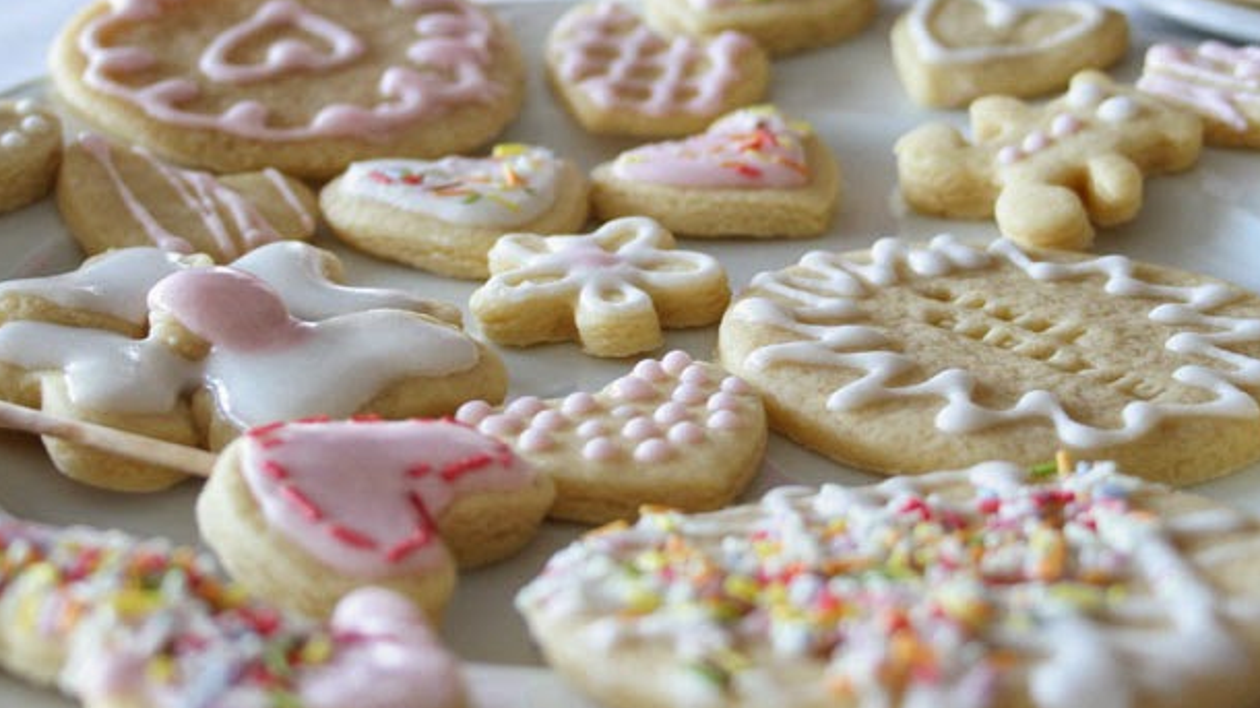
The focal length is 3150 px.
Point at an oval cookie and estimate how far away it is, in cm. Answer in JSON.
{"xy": [1013, 360], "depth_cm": 41.0}
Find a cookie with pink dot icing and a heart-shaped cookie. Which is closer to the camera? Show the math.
Cookie with pink dot icing: at (290, 67), depth ≈ 48.5 cm
Heart-shaped cookie: at (368, 506), depth ≈ 35.5 cm
Compare the depths: 35.5 < 48.5
Closer to the camera: heart-shaped cookie
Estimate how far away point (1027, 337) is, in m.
0.41
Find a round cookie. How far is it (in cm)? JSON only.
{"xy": [938, 620], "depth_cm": 33.1}
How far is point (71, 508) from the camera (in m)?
0.38
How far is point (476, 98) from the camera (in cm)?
48.4
